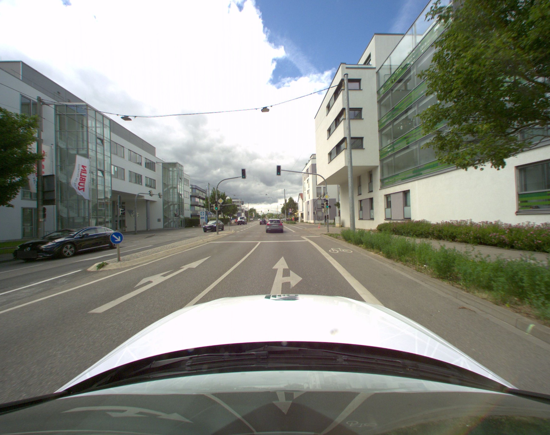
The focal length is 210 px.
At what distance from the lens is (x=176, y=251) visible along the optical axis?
993cm

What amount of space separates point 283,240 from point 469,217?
420 inches

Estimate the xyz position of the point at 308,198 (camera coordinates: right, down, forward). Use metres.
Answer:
(7.97, -4.67, 55.84)

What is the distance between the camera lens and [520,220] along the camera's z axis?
900 centimetres

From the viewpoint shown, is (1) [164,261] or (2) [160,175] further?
(2) [160,175]

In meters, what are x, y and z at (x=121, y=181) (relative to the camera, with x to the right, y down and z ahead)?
(-25.65, -5.52, 33.56)

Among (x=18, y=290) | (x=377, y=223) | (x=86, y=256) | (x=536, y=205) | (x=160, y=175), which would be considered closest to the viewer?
(x=18, y=290)

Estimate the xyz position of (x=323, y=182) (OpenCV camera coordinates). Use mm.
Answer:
(6246, -4584, 28635)

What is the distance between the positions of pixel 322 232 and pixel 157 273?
17.2 metres

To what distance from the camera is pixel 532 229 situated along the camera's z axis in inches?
294

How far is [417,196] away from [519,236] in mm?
7812

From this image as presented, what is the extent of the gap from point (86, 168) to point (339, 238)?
2461cm

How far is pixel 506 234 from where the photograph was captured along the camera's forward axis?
8057 mm

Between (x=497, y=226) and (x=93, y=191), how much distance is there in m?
34.5

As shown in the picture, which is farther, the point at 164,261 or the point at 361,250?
the point at 361,250

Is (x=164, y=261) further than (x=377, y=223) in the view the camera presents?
No

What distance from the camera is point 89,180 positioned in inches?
806

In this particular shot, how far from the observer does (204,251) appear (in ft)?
33.1

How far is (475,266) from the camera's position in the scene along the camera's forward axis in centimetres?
377

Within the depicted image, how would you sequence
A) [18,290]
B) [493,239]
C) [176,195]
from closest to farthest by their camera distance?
1. [18,290]
2. [493,239]
3. [176,195]

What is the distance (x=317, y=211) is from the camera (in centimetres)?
5054

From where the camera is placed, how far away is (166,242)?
16.4m

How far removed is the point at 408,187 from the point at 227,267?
50.8ft
